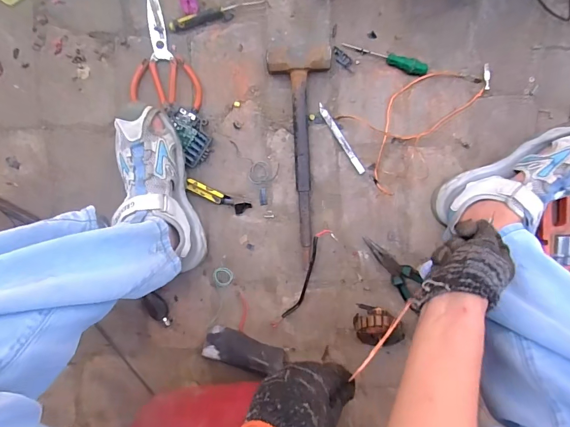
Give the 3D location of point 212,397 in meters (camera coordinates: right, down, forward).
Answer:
(-0.108, 0.273, 0.544)

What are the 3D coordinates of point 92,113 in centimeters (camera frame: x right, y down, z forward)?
(-30.9, -16.0, 58.8)

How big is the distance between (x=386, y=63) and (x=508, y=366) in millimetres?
473

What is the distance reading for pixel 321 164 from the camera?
24.52 inches

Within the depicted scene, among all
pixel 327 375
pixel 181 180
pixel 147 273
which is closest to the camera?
pixel 327 375

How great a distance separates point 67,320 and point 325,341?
0.430 metres

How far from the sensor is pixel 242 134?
607 millimetres

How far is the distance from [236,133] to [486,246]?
40.5cm

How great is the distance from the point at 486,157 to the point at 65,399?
840 mm

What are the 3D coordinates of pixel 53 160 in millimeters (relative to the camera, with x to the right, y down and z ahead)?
(-371, -86, 587)

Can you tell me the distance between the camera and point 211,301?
63.2 cm

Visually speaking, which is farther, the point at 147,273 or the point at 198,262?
the point at 198,262

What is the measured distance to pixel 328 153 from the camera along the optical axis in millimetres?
620

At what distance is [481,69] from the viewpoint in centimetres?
61.2

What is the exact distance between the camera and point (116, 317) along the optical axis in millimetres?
620

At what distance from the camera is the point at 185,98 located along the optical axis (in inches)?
23.32

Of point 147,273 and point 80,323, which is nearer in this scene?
point 80,323

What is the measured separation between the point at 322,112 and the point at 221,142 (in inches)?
6.92

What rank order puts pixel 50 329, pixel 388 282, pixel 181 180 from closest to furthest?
pixel 50 329 → pixel 181 180 → pixel 388 282

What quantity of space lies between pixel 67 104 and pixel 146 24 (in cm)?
17.8

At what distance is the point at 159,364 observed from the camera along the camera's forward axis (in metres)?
0.638

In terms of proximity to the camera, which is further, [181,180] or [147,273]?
[181,180]

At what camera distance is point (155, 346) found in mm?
633
